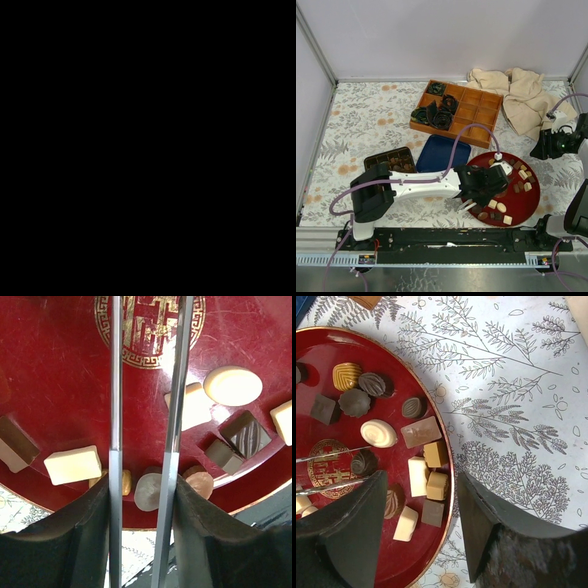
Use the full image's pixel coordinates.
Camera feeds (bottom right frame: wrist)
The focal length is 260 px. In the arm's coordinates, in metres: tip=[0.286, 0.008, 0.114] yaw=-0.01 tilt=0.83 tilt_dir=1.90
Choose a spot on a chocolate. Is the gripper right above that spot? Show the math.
Chocolate: at (378, 433)
Spot straight below the gripper: (462, 452)
Error right in the image ≈ -0.081 m
Error up in the image ≈ 0.019 m
Image right, in the arm's axes = (cos(yaw), sin(yaw)) = (cos(-0.01), sin(-0.01)) = (1.000, -0.010)
Image up, in the arm's axes = (-sin(yaw), cos(yaw)) = (0.010, 1.000)
Move = error right · image right + error up · image up = -0.081 · (1.000, -0.010) + 0.019 · (0.010, 1.000) = (-0.081, 0.020) m
Target = tip + move = (0.286, 0.008) + (-0.081, 0.020) = (0.205, 0.028) m
Length of the move = √((-0.081)² + 0.020²) = 0.083 m
Lined up (within 0.02 m)? 0.083 ≥ 0.02, so no
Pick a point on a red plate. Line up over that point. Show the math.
Red plate: at (315, 350)
Spot straight below the gripper: (462, 452)
Error right in the image ≈ -0.165 m
Error up in the image ≈ 0.109 m
Image right, in the arm's axes = (cos(yaw), sin(yaw)) = (cos(-0.01), sin(-0.01)) = (1.000, -0.010)
Image up, in the arm's axes = (-sin(yaw), cos(yaw)) = (0.010, 1.000)
Move = error right · image right + error up · image up = -0.165 · (1.000, -0.010) + 0.109 · (0.010, 1.000) = (-0.164, 0.111) m
Target = tip + move = (0.286, 0.008) + (-0.164, 0.111) = (0.122, 0.119) m
Length of the move = √((-0.164)² + 0.111²) = 0.198 m
Lined up before the move (within 0.02 m)? 0.198 ≥ 0.02, so no
